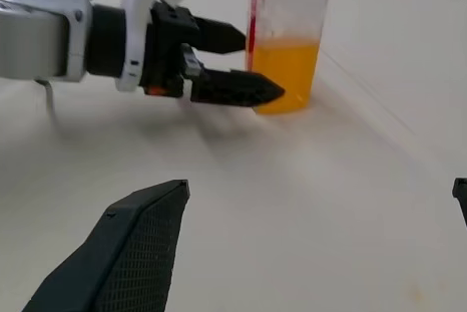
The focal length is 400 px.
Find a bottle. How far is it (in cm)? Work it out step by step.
Position in the image: (291, 15)
Edge pixels: (250, 10), (325, 17)
Span in the image = √((325 − 250)² + (17 − 10)²) = 75 px
Real span ≈ 5.8 cm
Depth = focal length × real span / span in the image = 400 × 5.8 / 75 = 30.9 cm
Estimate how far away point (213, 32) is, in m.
0.331
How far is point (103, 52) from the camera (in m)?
0.257
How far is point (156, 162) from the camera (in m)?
0.280
